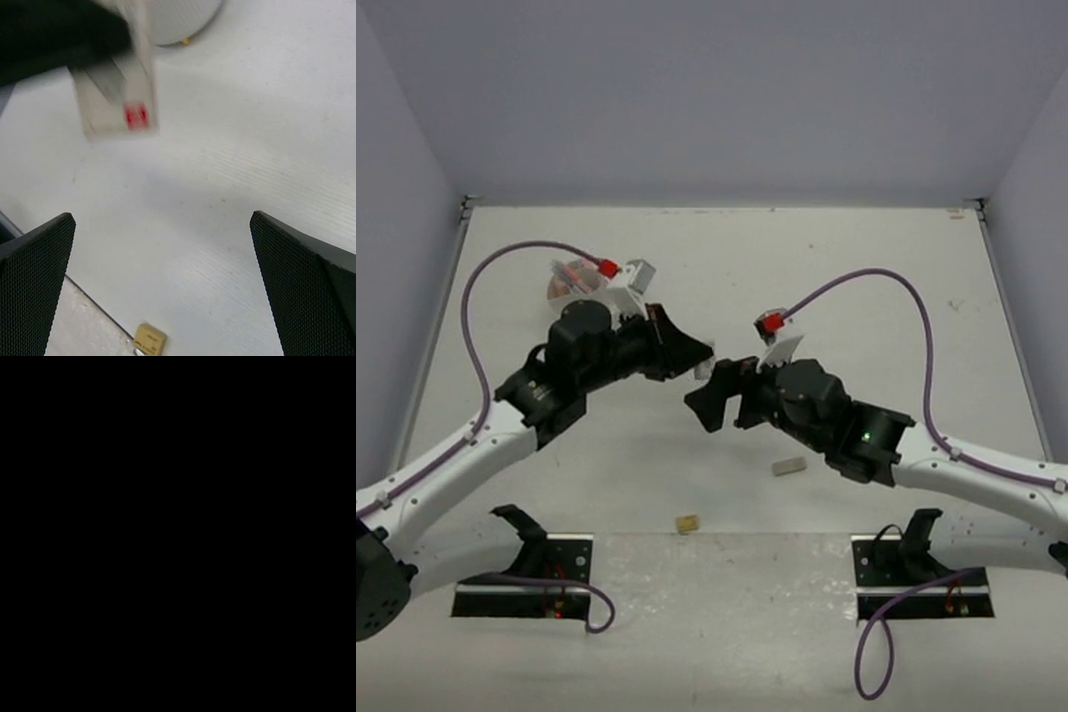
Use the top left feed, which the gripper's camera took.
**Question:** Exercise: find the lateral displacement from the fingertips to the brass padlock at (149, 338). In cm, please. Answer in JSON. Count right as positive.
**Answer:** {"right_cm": -1.5}

